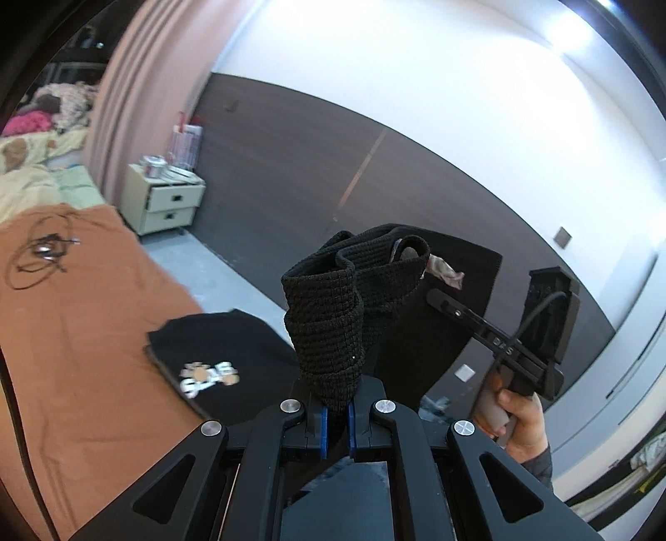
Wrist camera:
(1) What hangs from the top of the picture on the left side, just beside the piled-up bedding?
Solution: A pink curtain
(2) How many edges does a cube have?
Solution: A cube has 12 edges.
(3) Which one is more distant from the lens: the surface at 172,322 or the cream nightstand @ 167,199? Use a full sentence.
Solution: Measured from the camera, the farther of the surface at 172,322 and the cream nightstand @ 167,199 is the cream nightstand @ 167,199.
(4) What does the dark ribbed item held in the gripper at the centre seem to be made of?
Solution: Knitted fabric
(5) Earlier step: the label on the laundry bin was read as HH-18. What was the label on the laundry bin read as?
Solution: The laundry bin's label was read as HH-18.
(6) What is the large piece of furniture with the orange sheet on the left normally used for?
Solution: Sleeping or resting
